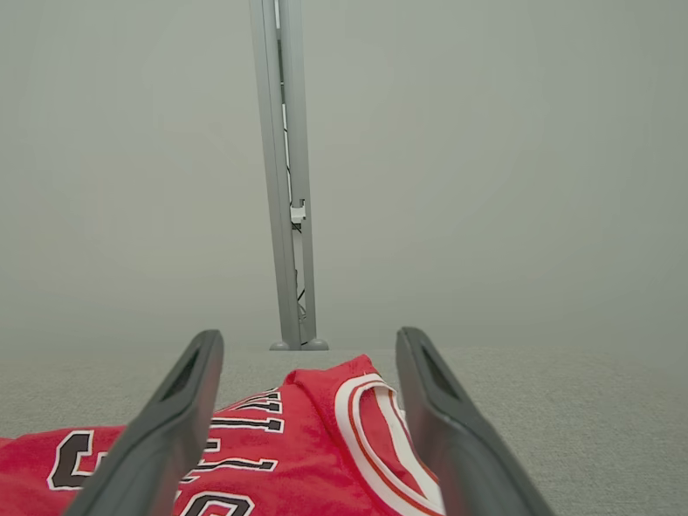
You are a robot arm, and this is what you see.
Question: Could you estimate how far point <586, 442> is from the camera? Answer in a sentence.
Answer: I'd say 324 millimetres.

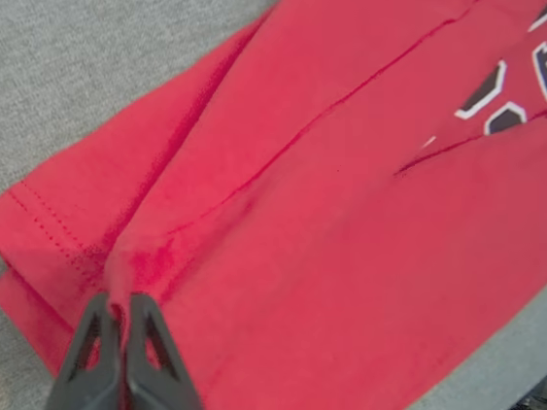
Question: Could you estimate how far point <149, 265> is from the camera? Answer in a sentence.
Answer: I'd say 138 millimetres.

